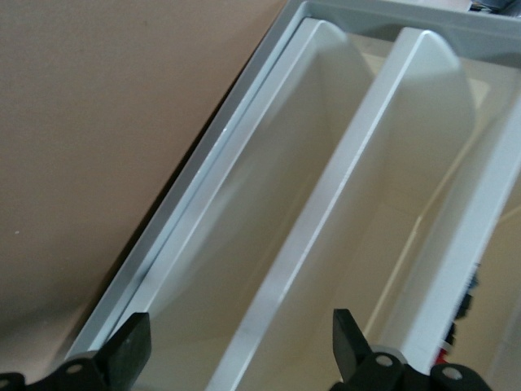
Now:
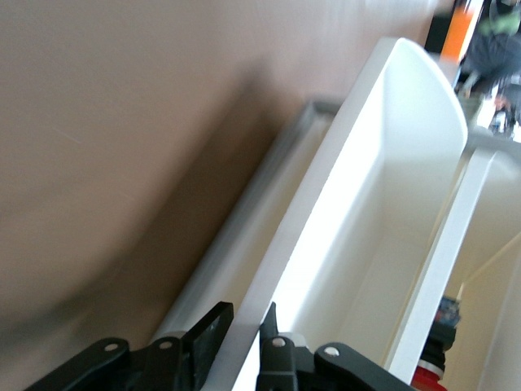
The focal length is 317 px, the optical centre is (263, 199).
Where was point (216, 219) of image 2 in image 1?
[171, 163]
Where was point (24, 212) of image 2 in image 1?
out of view
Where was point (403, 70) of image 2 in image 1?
out of view
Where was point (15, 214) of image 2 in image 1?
out of view
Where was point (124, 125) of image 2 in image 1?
out of view
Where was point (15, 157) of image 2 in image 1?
out of view
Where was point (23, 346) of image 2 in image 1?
out of view
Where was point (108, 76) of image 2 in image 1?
out of view
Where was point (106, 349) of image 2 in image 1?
on the gripper
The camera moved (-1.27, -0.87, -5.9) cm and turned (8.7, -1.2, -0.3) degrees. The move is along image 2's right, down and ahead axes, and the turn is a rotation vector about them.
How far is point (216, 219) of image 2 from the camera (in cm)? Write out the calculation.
In image 1: (171, 163)
Lens distortion: small
With the camera's turn undone = (171, 163) rotated by (-8.7, 1.2, 0.3) degrees = (179, 211)
Parallax in x = 179 - 216 = -37 px
Pixels from centre = 179 - 263 = -84 px
Depth = (focal length · move right - pixels from centre · move ahead) / parallax = (317 · (-1.27) - (-84) · (-5.9)) / (-37) = (-402.59 - 495.6) / (-37) = -898.19 / (-37) = 24.3 cm
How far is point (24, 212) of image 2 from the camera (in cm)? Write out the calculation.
In image 1: out of view, so can't triangulate
Depth by eye ≈ 13.0 cm
